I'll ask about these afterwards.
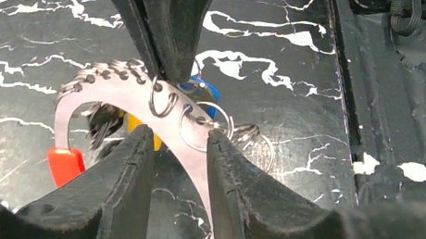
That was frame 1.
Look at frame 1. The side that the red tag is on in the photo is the left.
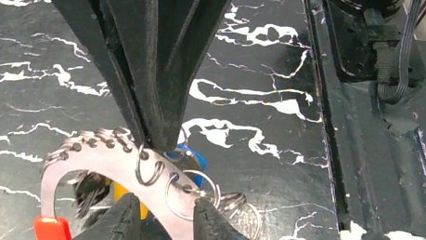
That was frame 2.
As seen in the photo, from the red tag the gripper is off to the right.
